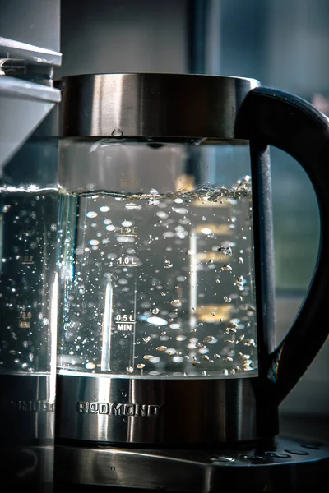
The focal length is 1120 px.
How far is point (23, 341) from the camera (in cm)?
66.6
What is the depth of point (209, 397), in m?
0.75
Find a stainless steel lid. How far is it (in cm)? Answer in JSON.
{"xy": [152, 105], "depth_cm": 75.0}
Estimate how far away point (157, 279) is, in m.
0.75
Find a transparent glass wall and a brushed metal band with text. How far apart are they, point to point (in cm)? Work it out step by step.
Transparent glass wall: at (155, 260), depth ~ 74.8 cm
Brushed metal band with text: at (155, 409), depth ~ 74.1 cm
Difference in the image plane ~ 9.9 cm
Depth difference = 74.8 - 74.1 = 0.7 cm
Total distance = sqrt(difference in the image plane**2 + depth difference**2) = sqrt(9.9**2 + 0.7**2) = 9.9 cm
